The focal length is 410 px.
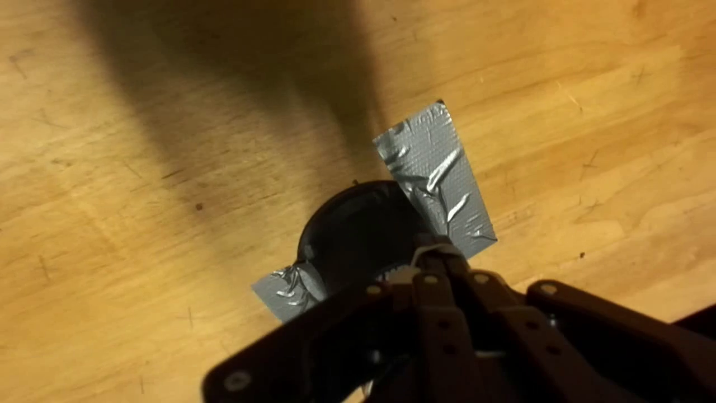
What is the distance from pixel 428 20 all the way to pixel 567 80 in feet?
0.339

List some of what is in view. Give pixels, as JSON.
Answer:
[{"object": "pale elastic", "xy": [436, 247]}]

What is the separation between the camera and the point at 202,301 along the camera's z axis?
265mm

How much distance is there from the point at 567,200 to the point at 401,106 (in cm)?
15.7

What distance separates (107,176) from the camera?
21.3 cm

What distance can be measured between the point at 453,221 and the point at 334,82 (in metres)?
0.128

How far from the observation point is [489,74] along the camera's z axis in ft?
0.792

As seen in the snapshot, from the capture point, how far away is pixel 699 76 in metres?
0.282

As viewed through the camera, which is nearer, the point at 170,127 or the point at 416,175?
the point at 170,127

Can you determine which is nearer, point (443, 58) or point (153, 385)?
point (443, 58)

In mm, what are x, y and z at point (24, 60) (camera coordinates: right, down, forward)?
(-148, -63, 181)

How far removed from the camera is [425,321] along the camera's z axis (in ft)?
0.306

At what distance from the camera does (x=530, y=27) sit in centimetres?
23.4

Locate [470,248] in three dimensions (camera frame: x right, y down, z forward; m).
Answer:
(0.081, 0.033, 0.303)

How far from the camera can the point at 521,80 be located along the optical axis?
0.249 metres

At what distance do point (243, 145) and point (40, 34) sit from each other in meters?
0.097

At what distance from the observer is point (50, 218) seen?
0.709ft
